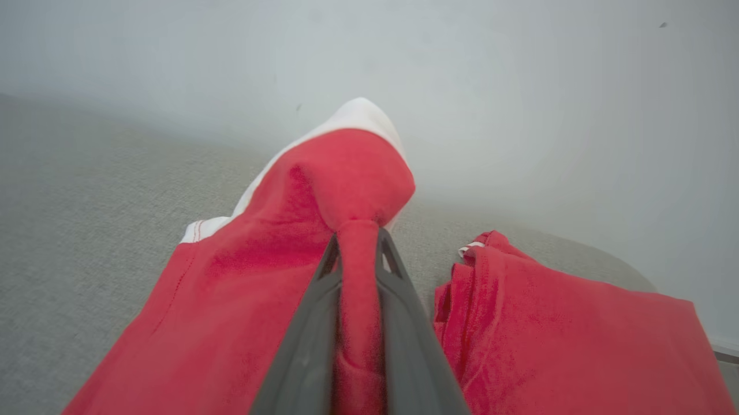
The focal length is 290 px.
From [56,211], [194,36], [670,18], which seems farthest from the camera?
[194,36]

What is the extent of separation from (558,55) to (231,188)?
1.246 feet

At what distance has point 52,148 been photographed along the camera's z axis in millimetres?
270

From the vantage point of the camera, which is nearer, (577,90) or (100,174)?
(100,174)

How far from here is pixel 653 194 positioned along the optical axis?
392mm

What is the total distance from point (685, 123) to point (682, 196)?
0.388 ft

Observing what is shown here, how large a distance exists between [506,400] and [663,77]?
39.8 cm

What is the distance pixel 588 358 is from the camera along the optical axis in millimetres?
170

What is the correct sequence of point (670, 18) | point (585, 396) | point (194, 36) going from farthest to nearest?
point (194, 36) > point (670, 18) > point (585, 396)

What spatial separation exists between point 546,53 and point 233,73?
0.40 m

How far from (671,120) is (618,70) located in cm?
10.0

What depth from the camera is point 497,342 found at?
16.8 centimetres

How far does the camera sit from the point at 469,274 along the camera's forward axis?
0.20 meters

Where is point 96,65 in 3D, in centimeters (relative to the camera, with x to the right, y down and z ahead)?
(-42.7, -25.3, 42.1)

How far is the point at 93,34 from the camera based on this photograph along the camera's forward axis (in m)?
0.39

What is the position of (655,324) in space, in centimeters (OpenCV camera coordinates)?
(19.6, 6.6, 18.7)

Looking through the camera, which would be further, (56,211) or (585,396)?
(56,211)

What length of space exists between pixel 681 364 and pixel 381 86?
38.6 cm

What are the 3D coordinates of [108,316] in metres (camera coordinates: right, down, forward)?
(-0.160, 0.054, 0.168)

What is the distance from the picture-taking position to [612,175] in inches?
15.19

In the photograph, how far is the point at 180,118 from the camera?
45.6 cm

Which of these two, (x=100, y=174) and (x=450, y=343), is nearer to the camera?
(x=450, y=343)

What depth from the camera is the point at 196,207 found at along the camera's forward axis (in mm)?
245
